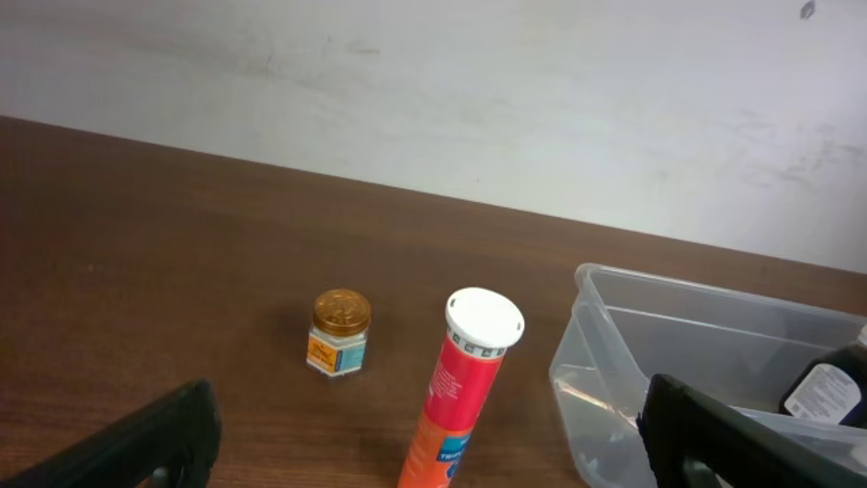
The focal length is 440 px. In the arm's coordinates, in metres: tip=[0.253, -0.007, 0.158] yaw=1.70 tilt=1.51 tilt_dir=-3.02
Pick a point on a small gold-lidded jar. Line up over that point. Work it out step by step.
Small gold-lidded jar: pixel (336, 334)
Where the gripper would land: below the picture
Error right in the picture ≈ -0.036 m
Error up in the picture ≈ 0.159 m
Picture right, in the arm's axes = (cos(yaw), sin(yaw)) = (cos(1.70), sin(1.70)) = (-0.129, 0.992)
Picture up, in the arm's axes = (-sin(yaw), cos(yaw)) = (-0.992, -0.129)
Move = error right × picture right + error up × picture up = -0.036 × (-0.129, 0.992) + 0.159 × (-0.992, -0.129) = (-0.153, -0.056) m
Goal = tip + move = (0.253, -0.007) + (-0.153, -0.056) = (0.100, -0.063) m
Distance to move = √((-0.153)² + (-0.056)²) = 0.163 m
Already lined up (within 0.02 m)? 0.163 ≥ 0.02, so no
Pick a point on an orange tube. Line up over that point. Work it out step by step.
Orange tube: pixel (461, 395)
Where the gripper would land: below the picture
Error right in the picture ≈ 0.027 m
Error up in the picture ≈ 0.063 m
Picture right, in the arm's axes = (cos(yaw), sin(yaw)) = (cos(1.70), sin(1.70)) = (-0.129, 0.992)
Picture up, in the arm's axes = (-sin(yaw), cos(yaw)) = (-0.992, -0.129)
Move = error right × picture right + error up × picture up = 0.027 × (-0.129, 0.992) + 0.063 × (-0.992, -0.129) = (-0.066, 0.019) m
Goal = tip + move = (0.253, -0.007) + (-0.066, 0.019) = (0.187, 0.012) m
Distance to move = √((-0.066)² + 0.019²) = 0.069 m
Already lined up (within 0.02 m)? 0.069 ≥ 0.02, so no
